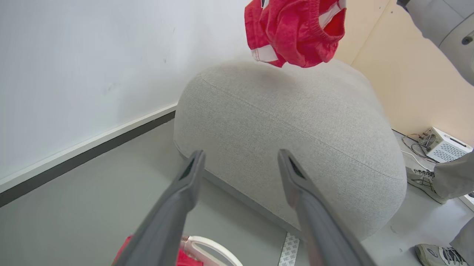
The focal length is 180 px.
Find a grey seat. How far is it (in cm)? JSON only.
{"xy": [288, 122], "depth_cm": 36.8}
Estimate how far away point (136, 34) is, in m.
0.467
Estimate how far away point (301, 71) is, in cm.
52.7
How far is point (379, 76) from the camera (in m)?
1.324
